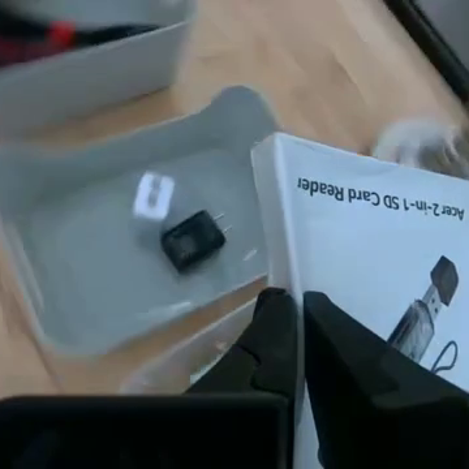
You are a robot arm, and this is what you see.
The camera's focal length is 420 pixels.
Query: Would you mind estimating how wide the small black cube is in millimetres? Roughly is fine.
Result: 46 mm
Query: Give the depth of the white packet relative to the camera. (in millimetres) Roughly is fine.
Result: 132 mm
